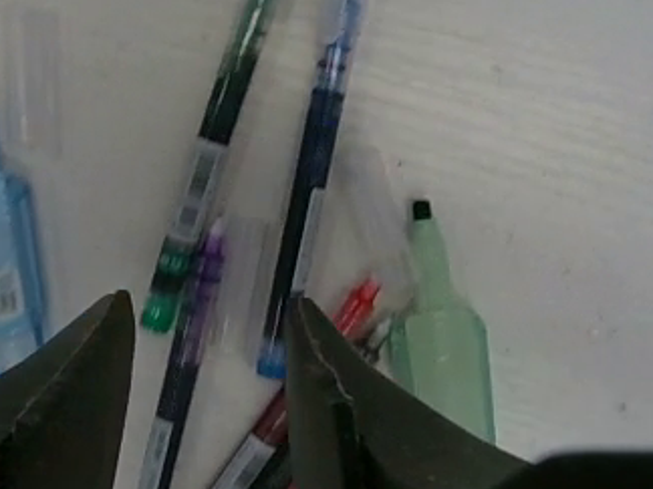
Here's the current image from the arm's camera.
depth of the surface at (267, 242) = 233 millimetres
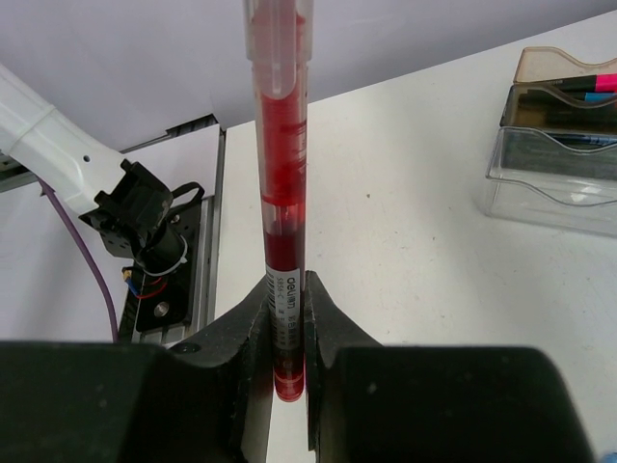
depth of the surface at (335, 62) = 649 millimetres
